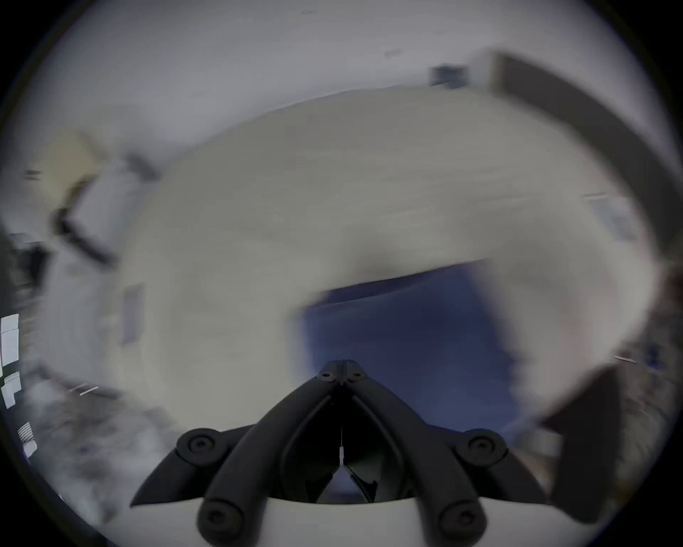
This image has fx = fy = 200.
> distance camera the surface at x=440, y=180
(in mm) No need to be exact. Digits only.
242
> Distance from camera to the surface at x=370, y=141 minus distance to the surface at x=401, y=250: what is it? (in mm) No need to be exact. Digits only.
110
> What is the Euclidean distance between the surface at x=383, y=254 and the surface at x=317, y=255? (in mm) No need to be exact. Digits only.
102
